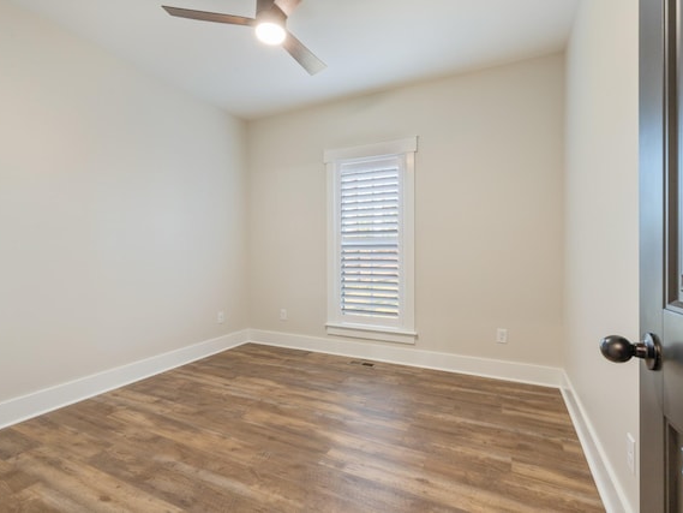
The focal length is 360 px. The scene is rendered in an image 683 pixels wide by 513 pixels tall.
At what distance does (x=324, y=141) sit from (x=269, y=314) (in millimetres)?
2110

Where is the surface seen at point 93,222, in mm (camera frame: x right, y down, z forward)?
(-1959, -265, 2770)

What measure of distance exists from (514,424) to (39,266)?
338 cm

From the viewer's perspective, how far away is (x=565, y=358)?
2938 millimetres

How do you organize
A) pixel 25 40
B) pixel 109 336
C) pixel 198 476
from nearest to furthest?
pixel 198 476, pixel 25 40, pixel 109 336

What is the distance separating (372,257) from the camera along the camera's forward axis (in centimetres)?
375

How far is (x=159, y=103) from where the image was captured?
3.32 meters

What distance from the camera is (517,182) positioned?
124 inches

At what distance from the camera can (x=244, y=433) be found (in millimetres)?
2230

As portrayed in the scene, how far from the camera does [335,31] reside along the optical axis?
266 cm

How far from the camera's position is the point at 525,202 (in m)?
3.12

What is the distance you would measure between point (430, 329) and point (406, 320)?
0.24 metres

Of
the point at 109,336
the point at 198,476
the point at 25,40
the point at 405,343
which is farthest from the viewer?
the point at 405,343

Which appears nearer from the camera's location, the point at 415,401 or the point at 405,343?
the point at 415,401

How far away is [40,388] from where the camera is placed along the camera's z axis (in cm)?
247

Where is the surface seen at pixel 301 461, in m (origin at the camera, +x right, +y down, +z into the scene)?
(-0.22, 1.10, 1.93)

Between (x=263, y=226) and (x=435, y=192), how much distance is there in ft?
6.75

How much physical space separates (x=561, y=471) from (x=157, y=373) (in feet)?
10.3

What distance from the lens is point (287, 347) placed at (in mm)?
4177

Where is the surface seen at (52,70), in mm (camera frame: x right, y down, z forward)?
(-2078, -1335, 2513)

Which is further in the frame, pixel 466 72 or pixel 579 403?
pixel 466 72

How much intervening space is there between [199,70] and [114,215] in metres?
1.48

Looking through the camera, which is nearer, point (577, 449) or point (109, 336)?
point (577, 449)
